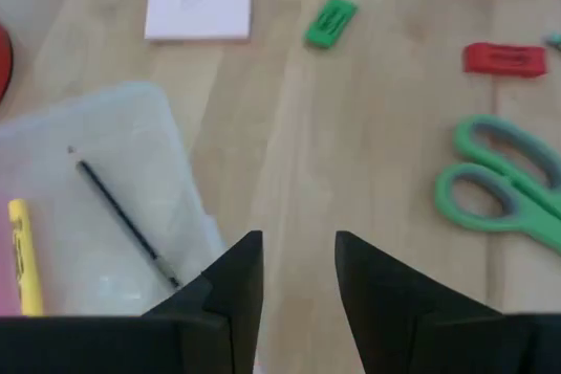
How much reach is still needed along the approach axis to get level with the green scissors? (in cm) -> 7.7 centimetres
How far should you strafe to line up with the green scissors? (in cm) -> 14.4 centimetres right
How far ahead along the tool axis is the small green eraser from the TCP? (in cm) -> 17.5 centimetres
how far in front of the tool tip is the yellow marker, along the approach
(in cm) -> 6.9 centimetres
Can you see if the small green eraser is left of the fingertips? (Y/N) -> N
